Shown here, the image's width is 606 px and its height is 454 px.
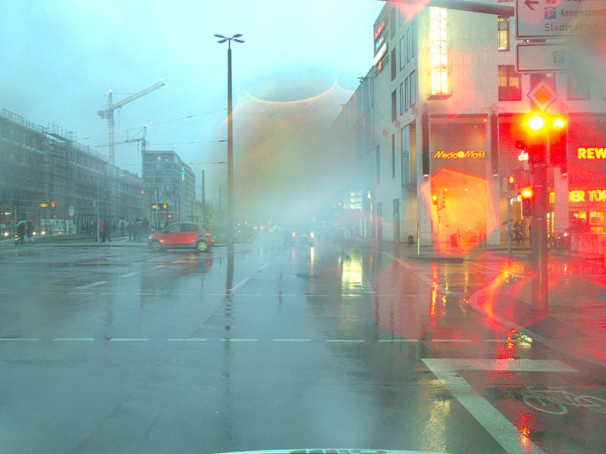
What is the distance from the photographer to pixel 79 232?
77071 mm

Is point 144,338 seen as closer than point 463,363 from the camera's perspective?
No

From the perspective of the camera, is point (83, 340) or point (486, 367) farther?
point (83, 340)

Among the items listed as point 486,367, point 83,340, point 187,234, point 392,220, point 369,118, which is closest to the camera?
point 486,367

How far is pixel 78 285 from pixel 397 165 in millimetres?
41372

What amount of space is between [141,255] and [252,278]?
24.1 meters

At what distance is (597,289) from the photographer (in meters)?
13.4

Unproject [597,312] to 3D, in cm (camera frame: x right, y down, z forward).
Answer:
(497, 137, 1029)

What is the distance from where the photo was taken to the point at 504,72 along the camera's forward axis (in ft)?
35.3

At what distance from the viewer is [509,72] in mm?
10741

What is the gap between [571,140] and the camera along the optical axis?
48.6m

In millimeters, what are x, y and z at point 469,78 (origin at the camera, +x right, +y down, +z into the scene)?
(2977, -2532, 10870)

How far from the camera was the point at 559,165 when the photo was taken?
45.1 meters

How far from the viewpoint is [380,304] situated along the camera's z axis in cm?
5642

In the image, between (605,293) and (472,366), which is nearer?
(472,366)

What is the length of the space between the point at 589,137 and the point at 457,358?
47.2 m

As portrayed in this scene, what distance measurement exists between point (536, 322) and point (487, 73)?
4.22m

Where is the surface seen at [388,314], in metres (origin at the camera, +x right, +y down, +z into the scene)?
(7.82, 7.66, 56.01)

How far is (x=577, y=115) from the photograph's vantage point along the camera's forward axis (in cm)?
4557

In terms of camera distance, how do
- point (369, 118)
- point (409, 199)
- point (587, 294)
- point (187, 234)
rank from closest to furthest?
1. point (587, 294)
2. point (187, 234)
3. point (409, 199)
4. point (369, 118)

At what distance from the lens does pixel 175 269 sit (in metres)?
32.9

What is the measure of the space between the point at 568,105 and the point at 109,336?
145ft

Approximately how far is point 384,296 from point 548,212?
55.7 ft
